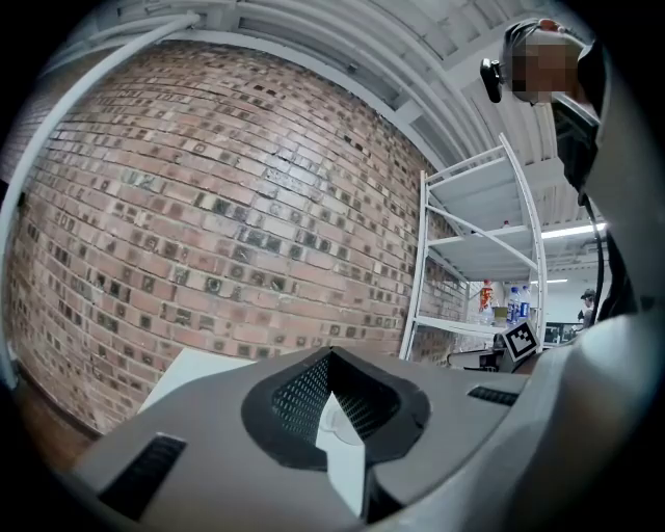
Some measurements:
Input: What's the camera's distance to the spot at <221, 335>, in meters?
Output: About 0.394 meters from the camera.
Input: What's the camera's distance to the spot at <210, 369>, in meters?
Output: About 0.341 meters from the camera.
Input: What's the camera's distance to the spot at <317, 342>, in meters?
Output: About 0.527 meters from the camera.
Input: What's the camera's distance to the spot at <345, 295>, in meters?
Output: About 0.614 meters from the camera.
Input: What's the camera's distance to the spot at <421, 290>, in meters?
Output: About 0.901 meters from the camera.
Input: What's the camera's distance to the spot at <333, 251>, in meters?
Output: About 0.610 meters from the camera.
